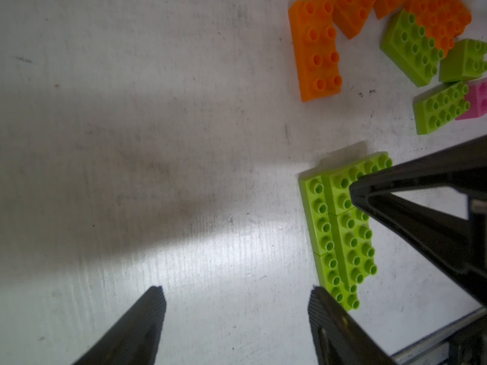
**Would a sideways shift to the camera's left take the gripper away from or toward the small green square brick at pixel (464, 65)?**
away from

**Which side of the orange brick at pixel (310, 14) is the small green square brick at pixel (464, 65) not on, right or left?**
left

